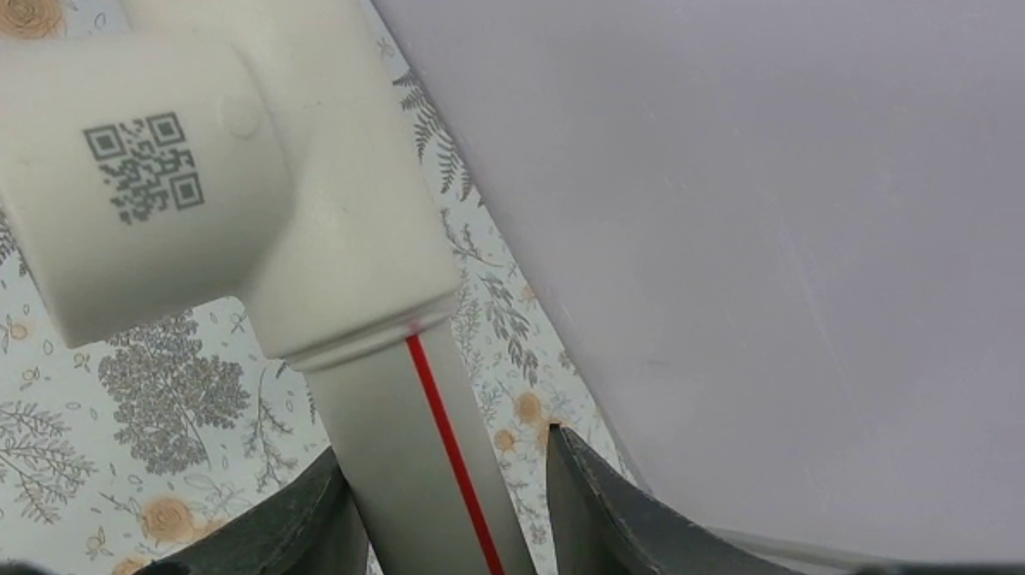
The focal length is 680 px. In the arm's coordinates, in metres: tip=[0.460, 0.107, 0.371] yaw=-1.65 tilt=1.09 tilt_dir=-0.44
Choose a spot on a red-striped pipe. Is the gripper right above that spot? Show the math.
Red-striped pipe: at (440, 519)
Where the gripper would land: (156, 437)
Error right in the picture ≈ -0.025 m (measured parallel to the ground, though from here the point appears right of the landing spot)
Error up in the picture ≈ -0.010 m
Picture right, in the arm's axes = (cos(yaw), sin(yaw)) = (cos(-1.65), sin(-1.65)) = (-0.079, -0.997)
Picture up, in the arm's axes = (-sin(yaw), cos(yaw)) = (0.997, -0.079)
Move = error right * picture right + error up * picture up = -0.025 * (-0.079, -0.997) + (-0.010) * (0.997, -0.079) = (-0.008, 0.026) m
New position = tip + move = (0.460, 0.107) + (-0.008, 0.026) = (0.452, 0.133) m
Length of the move = sqrt((-0.008)^2 + 0.026^2) = 0.027 m
Lined up (within 0.02 m)? 0.027 >= 0.02, so no
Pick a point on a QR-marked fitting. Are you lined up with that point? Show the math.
QR-marked fitting: at (181, 174)
Where the gripper would land: (156, 437)
Error right in the picture ≈ -0.068 m (measured parallel to the ground, though from here the point appears right of the landing spot)
Error up in the picture ≈ 0.035 m
Picture right, in the arm's axes = (cos(yaw), sin(yaw)) = (cos(-1.65), sin(-1.65)) = (-0.079, -0.997)
Picture up, in the arm's axes = (-sin(yaw), cos(yaw)) = (0.997, -0.079)
Move = error right * picture right + error up * picture up = -0.068 * (-0.079, -0.997) + 0.035 * (0.997, -0.079) = (0.040, 0.065) m
New position = tip + move = (0.460, 0.107) + (0.040, 0.065) = (0.500, 0.172) m
Length of the move = sqrt(0.040^2 + 0.065^2) = 0.076 m
Lined up (within 0.02 m)? 0.076 >= 0.02, so no
